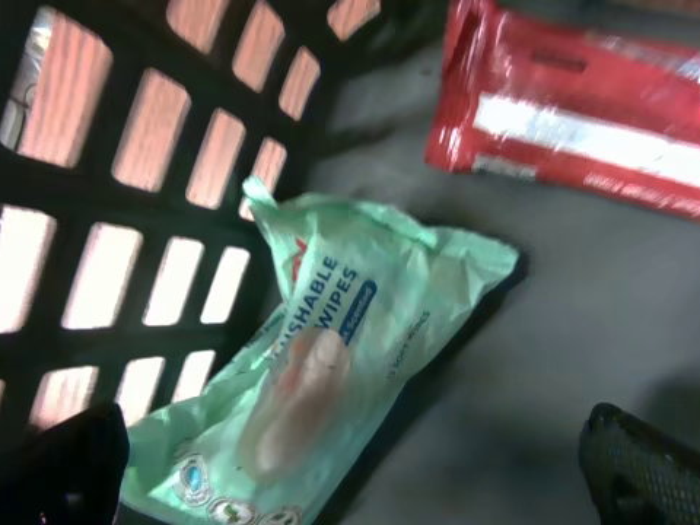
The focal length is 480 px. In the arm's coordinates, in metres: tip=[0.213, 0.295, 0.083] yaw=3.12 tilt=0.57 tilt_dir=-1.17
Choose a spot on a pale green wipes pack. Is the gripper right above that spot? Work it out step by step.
Pale green wipes pack: at (321, 366)
Going straight down, the gripper lands at: (382, 394)
Offset right in the image ≈ -0.015 m
Offset up in the image ≈ 0.008 m
Image right, in the arm's axes = (cos(yaw), sin(yaw)) = (cos(3.12), sin(3.12)) = (-1.000, 0.022)
Image up, in the arm's axes = (-sin(yaw), cos(yaw)) = (-0.022, -1.000)
Move = offset right * image right + offset up * image up = -0.015 * (-1.000, 0.022) + 0.008 * (-0.022, -1.000) = (0.015, -0.008) m
New position = tip + move = (0.213, 0.295) + (0.015, -0.008) = (0.228, 0.287) m
Distance to move = sqrt(0.015^2 + (-0.008)^2) = 0.017 m
Lined up (within 0.02 m)? 0.017 < 0.02, so yes
